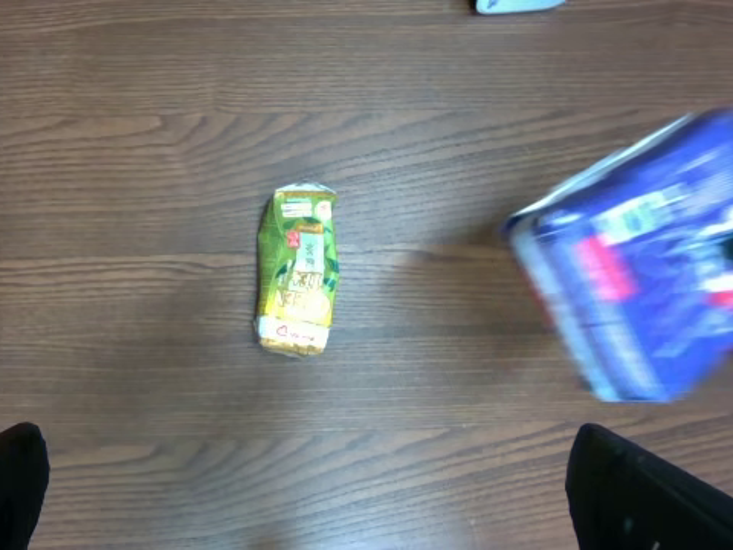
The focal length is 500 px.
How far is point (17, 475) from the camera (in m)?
0.09
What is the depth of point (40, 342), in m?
0.42
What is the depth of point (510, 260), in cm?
44.5
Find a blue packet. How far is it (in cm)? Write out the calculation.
Location: (654, 303)
Edges: (617, 153), (727, 352)
Size in pixels = √((727 - 617)² + (352 - 153)²) = 227 px
Physical size ≈ 12.5 cm
Depth = focal length · physical size / size in pixels = 500 · 12.5 / 227 = 27.5 cm
